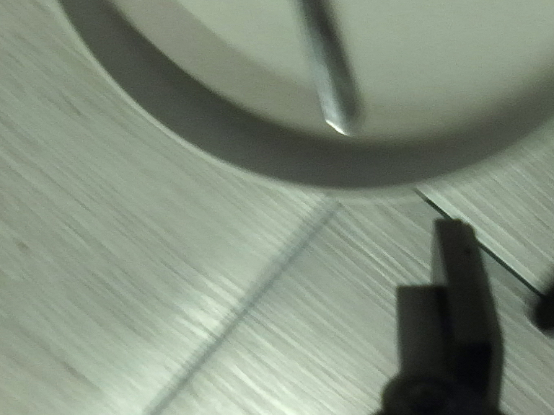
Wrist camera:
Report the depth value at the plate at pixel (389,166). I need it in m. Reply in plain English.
Roughly 0.321m.
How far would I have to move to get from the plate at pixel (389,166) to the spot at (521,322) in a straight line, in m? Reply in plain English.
Just about 0.099m.
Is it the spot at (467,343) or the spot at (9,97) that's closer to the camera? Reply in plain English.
Looks like the spot at (467,343).
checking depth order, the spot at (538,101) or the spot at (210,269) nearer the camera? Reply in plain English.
The spot at (538,101) is nearer the lens.
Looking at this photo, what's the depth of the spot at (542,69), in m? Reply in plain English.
Depth: 0.306m.
